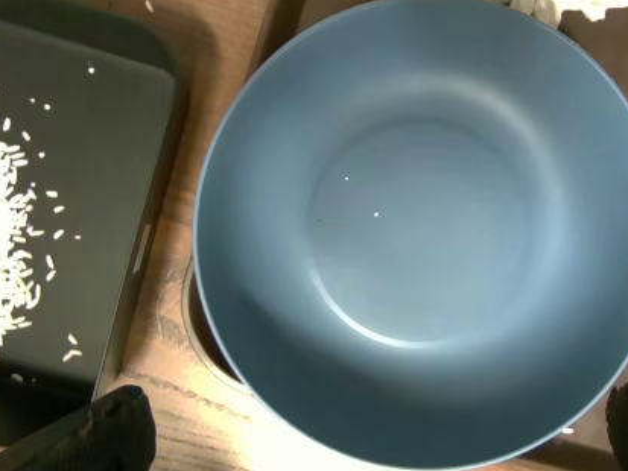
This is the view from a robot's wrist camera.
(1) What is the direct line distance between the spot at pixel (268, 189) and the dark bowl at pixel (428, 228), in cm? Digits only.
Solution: 8.2
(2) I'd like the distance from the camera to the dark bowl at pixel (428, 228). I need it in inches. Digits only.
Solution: 9.7
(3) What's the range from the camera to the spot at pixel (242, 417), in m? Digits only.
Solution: 0.259
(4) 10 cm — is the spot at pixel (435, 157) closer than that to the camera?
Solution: no
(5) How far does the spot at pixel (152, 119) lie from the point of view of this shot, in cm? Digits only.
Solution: 25.0
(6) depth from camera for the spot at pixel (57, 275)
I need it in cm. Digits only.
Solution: 25.5
